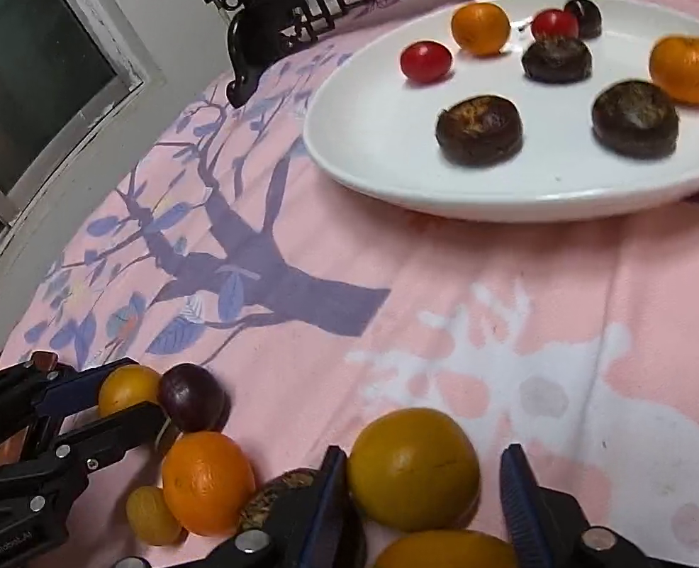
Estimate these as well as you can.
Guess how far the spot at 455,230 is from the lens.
7.1 inches
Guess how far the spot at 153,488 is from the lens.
5.8 inches
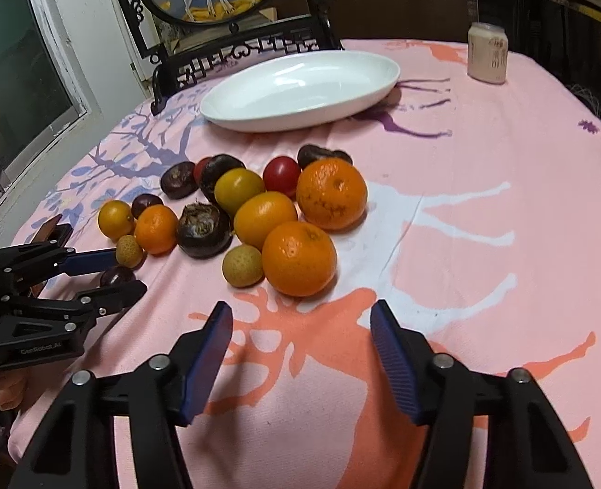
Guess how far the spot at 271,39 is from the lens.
17.6 inches
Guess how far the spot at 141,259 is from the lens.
8.1 inches
